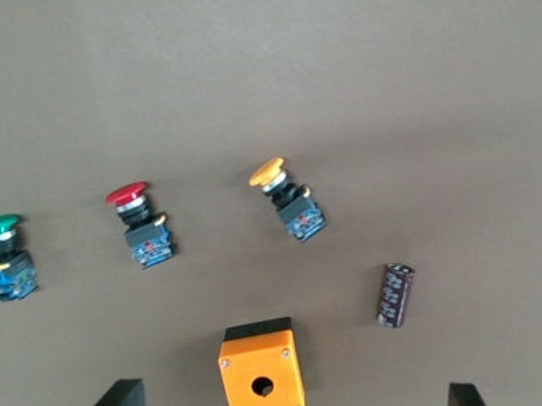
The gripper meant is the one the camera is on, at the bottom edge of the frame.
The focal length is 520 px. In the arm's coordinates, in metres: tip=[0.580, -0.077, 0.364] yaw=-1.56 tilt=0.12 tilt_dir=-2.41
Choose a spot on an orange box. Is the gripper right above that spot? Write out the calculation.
Orange box: at (260, 369)
Where the gripper would land: (292, 196)
Error right in the image ≈ -0.035 m
Error up in the image ≈ -0.163 m
Image right, in the arm's axes = (cos(yaw), sin(yaw)) = (cos(-1.56), sin(-1.56)) = (0.011, -1.000)
Image up, in the arm's axes = (-sin(yaw), cos(yaw)) = (1.000, 0.011)
Move = error right * image right + error up * image up = -0.035 * (0.011, -1.000) + (-0.163) * (1.000, 0.011) = (-0.163, 0.033) m
Goal = tip + move = (0.580, -0.077) + (-0.163, 0.033) = (0.417, -0.044) m
Distance to move = sqrt((-0.163)^2 + 0.033^2) = 0.166 m
Lined up (within 0.02 m)? 0.166 >= 0.02, so no
